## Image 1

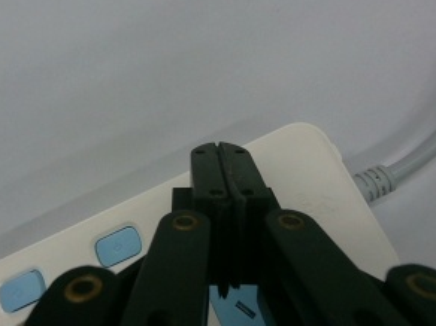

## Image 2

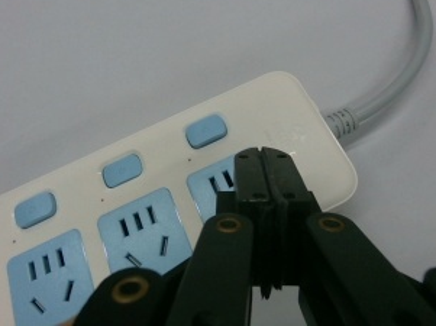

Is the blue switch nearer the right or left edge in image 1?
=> left
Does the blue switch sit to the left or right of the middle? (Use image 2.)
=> left
